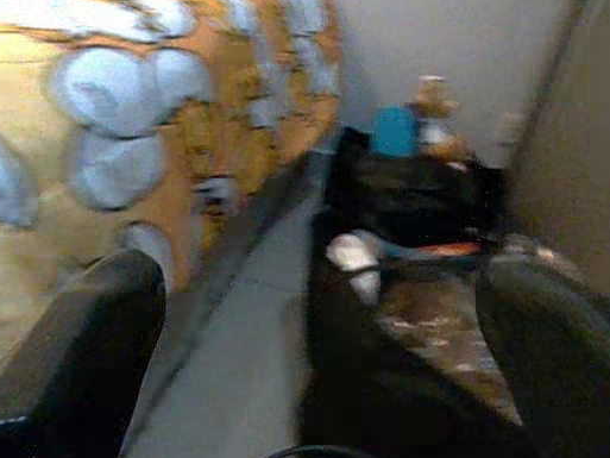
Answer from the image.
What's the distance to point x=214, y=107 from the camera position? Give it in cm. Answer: 67.9 centimetres
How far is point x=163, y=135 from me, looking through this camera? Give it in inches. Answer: 21.8 inches
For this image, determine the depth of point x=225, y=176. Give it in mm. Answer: 728 millimetres
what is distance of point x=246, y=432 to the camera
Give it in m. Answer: 0.786 metres
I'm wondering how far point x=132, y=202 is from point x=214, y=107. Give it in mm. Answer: 238 millimetres
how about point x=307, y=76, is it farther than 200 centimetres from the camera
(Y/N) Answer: N
